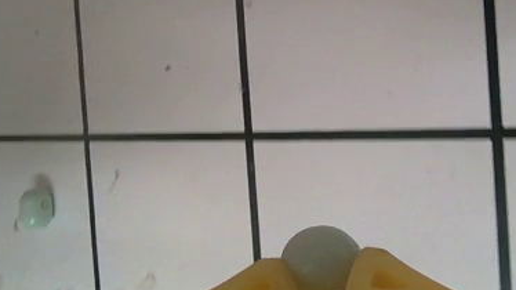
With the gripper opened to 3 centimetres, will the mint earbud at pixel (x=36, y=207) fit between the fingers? yes
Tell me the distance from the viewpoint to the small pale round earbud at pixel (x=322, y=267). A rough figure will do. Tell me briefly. It's 9 centimetres away.
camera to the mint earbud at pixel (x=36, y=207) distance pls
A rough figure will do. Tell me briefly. The mint earbud at pixel (x=36, y=207) sits about 28 centimetres away.
